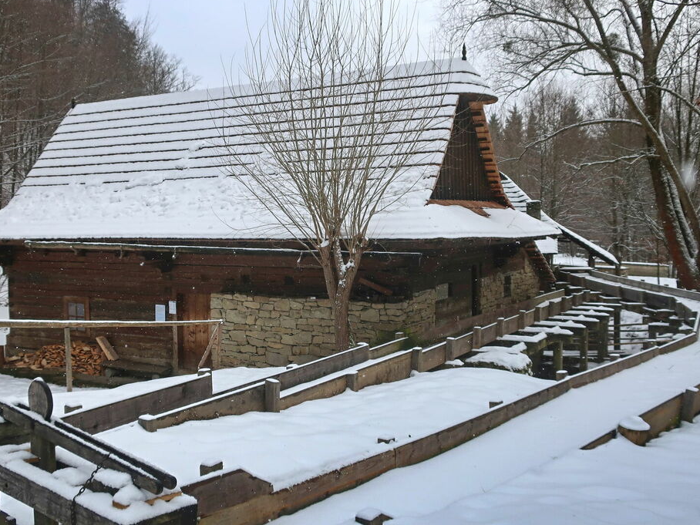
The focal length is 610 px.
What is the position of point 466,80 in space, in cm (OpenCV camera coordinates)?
(220, -343, 1167)

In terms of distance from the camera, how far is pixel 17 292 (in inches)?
515

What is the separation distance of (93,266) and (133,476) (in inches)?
443

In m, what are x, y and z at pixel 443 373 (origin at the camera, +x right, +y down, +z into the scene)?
(1.11, 1.31, 7.27)

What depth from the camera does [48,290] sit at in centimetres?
1284

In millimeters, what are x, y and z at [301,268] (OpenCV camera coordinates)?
(-841, 107, 10625)

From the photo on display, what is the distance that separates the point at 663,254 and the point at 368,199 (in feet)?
75.6

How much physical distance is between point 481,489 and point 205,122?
11.9 metres

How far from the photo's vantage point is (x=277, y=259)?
35.2 feet

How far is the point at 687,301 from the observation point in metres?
13.8

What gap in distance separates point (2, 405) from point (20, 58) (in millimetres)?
21792

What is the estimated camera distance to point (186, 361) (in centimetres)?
1193

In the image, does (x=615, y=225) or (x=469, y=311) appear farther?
(x=615, y=225)

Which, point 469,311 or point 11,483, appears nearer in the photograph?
point 11,483

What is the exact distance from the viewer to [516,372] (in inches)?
315

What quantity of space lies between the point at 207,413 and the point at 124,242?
25.1 feet

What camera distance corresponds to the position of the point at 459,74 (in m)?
11.7

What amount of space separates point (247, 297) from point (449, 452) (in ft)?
23.3

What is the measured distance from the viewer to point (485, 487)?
3.91 metres

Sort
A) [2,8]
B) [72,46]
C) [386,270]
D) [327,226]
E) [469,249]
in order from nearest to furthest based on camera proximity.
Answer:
[327,226]
[386,270]
[469,249]
[2,8]
[72,46]

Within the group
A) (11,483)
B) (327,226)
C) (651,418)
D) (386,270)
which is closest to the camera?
(11,483)

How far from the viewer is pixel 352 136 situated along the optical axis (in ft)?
27.6

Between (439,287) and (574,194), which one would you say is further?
(574,194)
